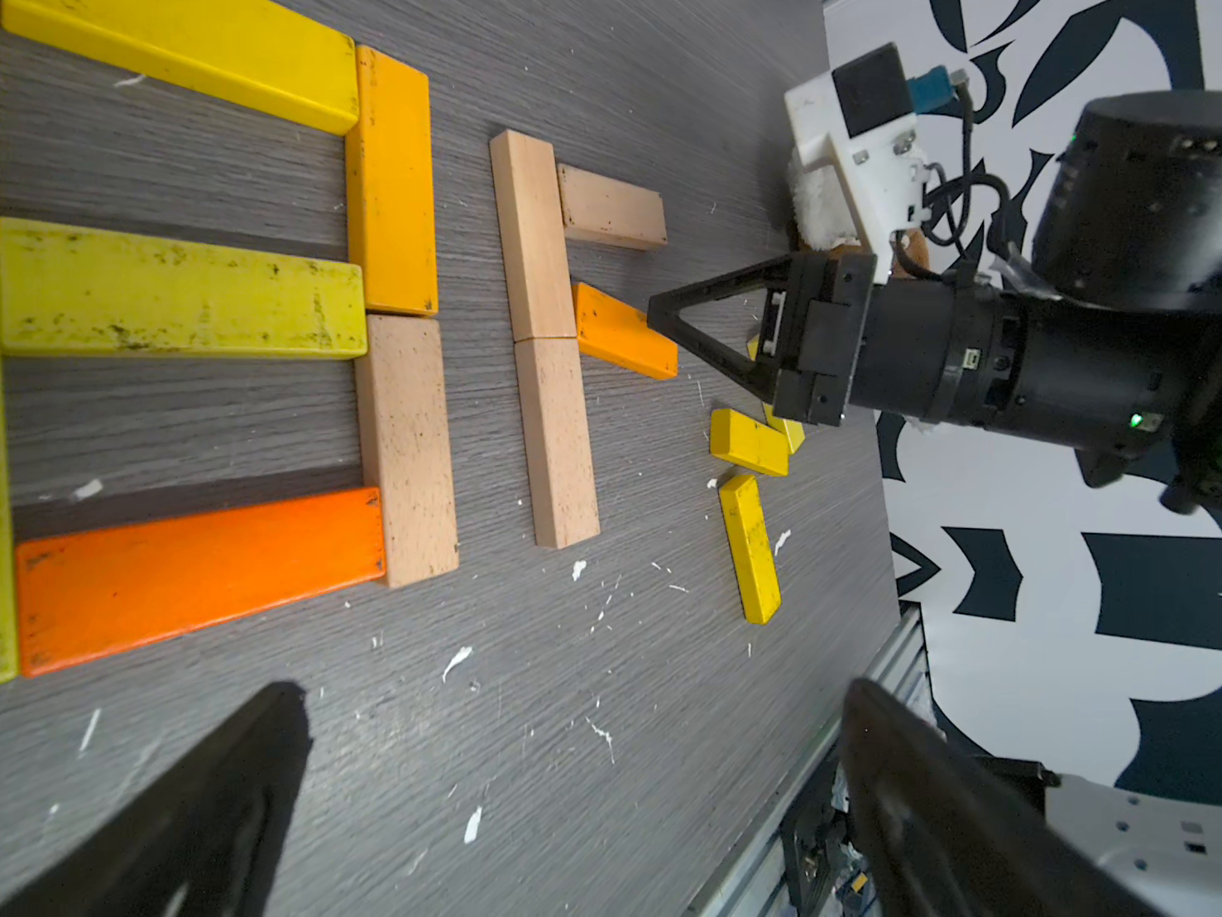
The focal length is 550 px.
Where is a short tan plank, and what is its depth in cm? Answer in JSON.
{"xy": [404, 425], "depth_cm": 19.9}
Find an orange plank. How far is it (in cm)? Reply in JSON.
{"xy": [122, 588], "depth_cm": 13.9}
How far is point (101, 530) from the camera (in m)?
0.138
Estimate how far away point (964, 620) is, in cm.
65.9
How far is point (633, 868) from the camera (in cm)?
28.2
